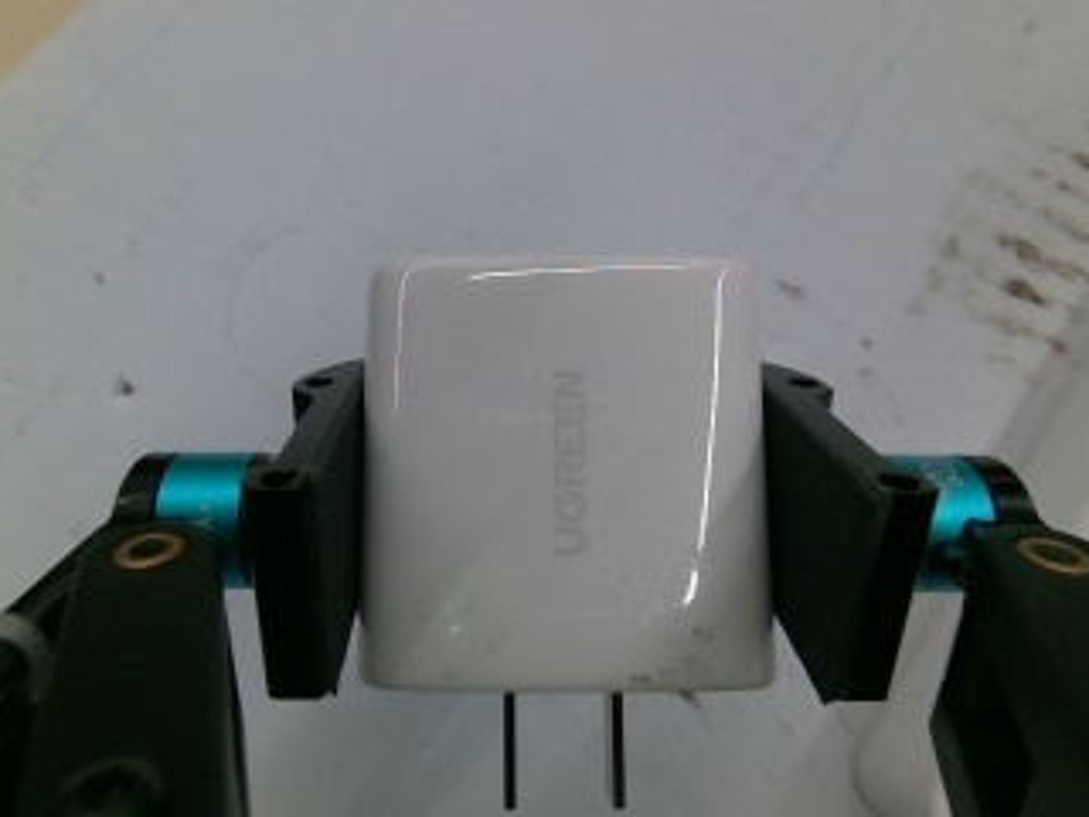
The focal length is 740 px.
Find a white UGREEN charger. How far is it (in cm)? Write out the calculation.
Pixel: (563, 570)
Opposite edges: (568, 263), (568, 689)
Apparent size = 689 - 263 = 426 px
Actual size ≈ 5.4 cm
Depth = focal length * actual size / apparent size = 740 * 5.4 / 426 = 9.4 cm
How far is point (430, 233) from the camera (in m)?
0.199
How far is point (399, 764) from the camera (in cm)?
16.6
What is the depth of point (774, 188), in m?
0.200
